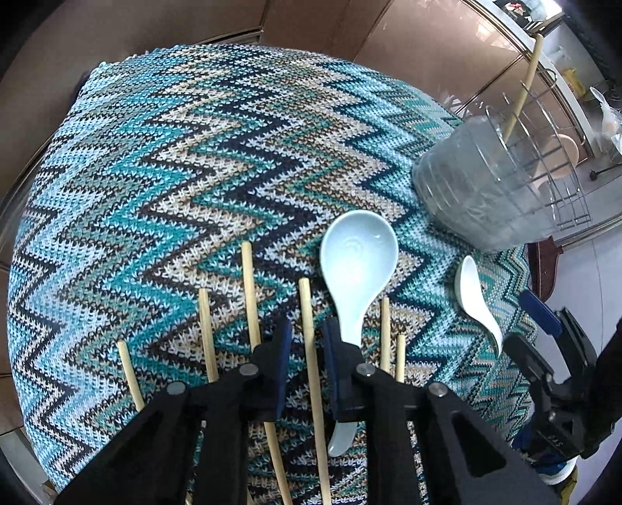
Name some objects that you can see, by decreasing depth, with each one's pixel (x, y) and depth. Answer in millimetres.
1. white ceramic spoon: [467, 288]; 162 mm
2. wooden chopstick: [400, 368]; 137 mm
3. wooden chopstick: [385, 353]; 136 mm
4. white ceramic spoon: [359, 251]; 132 mm
5. wooden chopstick: [304, 285]; 132 mm
6. wooden chopstick: [205, 319]; 110 mm
7. wooden chopstick: [129, 371]; 90 mm

